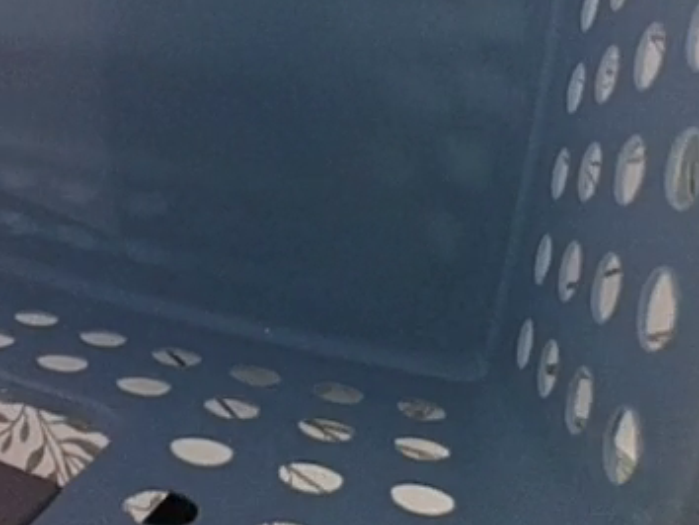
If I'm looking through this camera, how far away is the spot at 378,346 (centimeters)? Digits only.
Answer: 13.7
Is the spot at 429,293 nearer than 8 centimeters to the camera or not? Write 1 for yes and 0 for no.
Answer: 0
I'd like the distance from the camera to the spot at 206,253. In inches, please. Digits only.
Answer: 5.5
